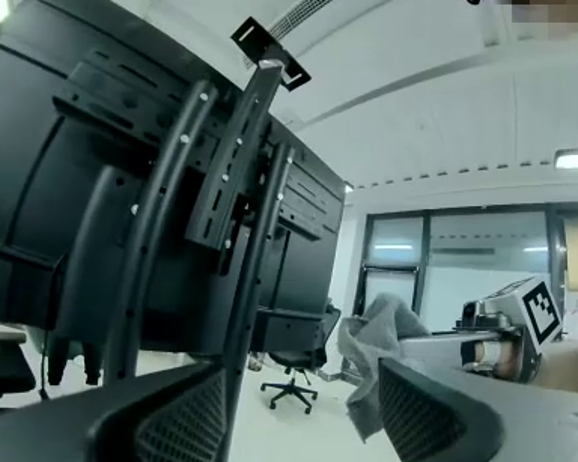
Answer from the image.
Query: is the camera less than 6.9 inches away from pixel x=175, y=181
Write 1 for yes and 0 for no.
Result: 0
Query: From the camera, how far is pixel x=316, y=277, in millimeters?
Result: roughly 779 millimeters
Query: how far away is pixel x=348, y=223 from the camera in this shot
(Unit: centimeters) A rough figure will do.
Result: roughly 382 centimeters
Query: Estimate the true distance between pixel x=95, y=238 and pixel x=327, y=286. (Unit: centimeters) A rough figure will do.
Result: roughly 71 centimeters
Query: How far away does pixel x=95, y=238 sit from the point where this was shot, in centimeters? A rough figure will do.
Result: roughly 33 centimeters
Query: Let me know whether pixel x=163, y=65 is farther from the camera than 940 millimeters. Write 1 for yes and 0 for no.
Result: 0
